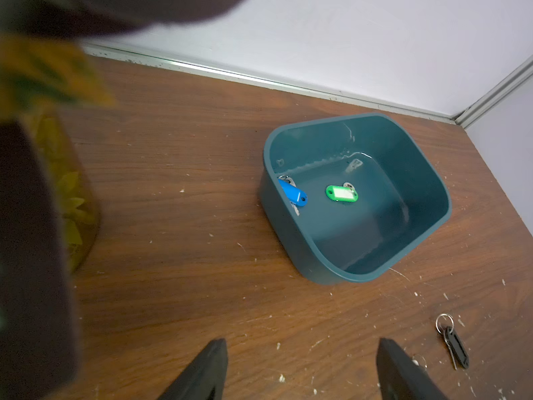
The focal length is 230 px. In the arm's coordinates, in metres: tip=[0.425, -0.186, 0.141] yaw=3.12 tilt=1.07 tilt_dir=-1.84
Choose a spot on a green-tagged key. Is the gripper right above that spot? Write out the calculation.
Green-tagged key: at (340, 194)
Going straight down, the gripper lands at: (239, 353)
Error right in the picture ≈ 0.112 m
Error up in the picture ≈ 0.177 m
Picture right, in the arm's axes = (cos(yaw), sin(yaw)) = (cos(3.12), sin(3.12)) = (-1.000, 0.022)
Picture up, in the arm's axes = (-sin(yaw), cos(yaw)) = (-0.022, -1.000)
Move = error right × picture right + error up × picture up = 0.112 × (-1.000, 0.022) + 0.177 × (-0.022, -1.000) = (-0.116, -0.175) m
New position = tip + move = (0.425, -0.186) + (-0.116, -0.175) = (0.309, -0.361) m
Distance to move = √((-0.116)² + (-0.175)²) = 0.210 m
Lined up (within 0.02 m)? 0.210 ≥ 0.02, so no
